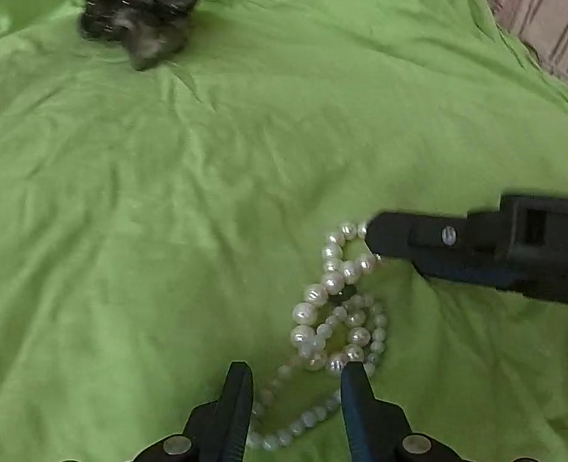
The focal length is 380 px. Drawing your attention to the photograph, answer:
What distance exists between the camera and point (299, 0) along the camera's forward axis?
35.9cm

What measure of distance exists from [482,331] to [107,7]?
0.316m

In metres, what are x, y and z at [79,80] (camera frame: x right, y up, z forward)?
(-0.147, 0.113, 0.226)

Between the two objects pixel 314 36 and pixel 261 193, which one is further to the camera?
pixel 314 36

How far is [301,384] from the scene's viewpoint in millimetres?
128

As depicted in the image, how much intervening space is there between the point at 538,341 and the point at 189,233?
7.25 inches

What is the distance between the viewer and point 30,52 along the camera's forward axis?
22.9 cm

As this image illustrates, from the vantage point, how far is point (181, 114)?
0.700 ft

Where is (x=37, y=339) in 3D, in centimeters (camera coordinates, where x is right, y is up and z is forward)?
(-9.3, -3.7, 11.3)

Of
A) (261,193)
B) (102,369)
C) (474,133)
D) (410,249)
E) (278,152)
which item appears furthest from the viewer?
(474,133)

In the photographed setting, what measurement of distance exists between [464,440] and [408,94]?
10.73 inches

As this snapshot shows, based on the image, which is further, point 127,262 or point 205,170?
point 205,170

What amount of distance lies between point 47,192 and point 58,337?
0.078 metres

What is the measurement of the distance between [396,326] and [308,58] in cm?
24.6

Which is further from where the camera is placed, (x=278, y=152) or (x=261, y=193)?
(x=278, y=152)

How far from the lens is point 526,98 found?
0.350m

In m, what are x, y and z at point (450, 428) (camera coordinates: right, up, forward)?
(0.066, -0.077, 0.122)

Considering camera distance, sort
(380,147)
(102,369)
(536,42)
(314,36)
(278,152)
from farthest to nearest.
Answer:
(536,42), (314,36), (380,147), (278,152), (102,369)

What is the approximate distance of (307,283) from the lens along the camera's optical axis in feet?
0.514

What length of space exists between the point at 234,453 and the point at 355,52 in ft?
1.166

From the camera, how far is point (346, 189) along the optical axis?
0.203m

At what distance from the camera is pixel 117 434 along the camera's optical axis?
0.099 m

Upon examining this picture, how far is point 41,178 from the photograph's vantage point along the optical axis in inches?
6.34
